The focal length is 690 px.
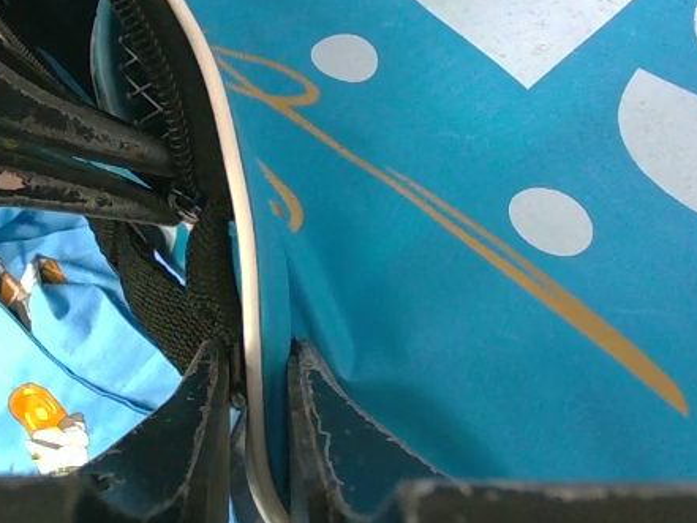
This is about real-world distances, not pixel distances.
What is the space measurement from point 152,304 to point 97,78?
0.051 meters

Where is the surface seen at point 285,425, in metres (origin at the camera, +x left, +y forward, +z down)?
(0.012, 0.129, 0.031)

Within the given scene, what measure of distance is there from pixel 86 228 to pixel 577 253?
23.7 centimetres

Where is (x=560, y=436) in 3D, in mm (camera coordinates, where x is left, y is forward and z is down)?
(-44, 150, 37)

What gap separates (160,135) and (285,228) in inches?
1.53

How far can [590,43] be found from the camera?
0.205 meters

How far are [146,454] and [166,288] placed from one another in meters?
0.071

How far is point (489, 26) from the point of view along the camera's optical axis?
0.673 ft

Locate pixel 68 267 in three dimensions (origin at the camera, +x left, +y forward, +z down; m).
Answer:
(0.133, 0.310, 0.003)

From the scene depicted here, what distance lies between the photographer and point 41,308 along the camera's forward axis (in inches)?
11.65

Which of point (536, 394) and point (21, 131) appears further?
point (536, 394)

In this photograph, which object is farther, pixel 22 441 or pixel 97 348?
pixel 22 441

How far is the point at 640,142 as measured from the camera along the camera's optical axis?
0.628ft

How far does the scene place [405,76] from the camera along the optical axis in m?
0.195

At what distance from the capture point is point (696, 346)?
16.8cm

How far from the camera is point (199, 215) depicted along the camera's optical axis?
130 mm

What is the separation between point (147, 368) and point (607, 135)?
0.667 ft

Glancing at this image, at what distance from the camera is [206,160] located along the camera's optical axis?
0.127 m

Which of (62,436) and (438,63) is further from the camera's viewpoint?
(62,436)

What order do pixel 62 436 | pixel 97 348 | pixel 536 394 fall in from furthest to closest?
pixel 62 436, pixel 97 348, pixel 536 394

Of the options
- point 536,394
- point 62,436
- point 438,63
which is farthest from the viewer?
point 62,436

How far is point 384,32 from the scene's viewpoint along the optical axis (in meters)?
0.201

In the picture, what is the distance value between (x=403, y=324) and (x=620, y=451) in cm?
5.3
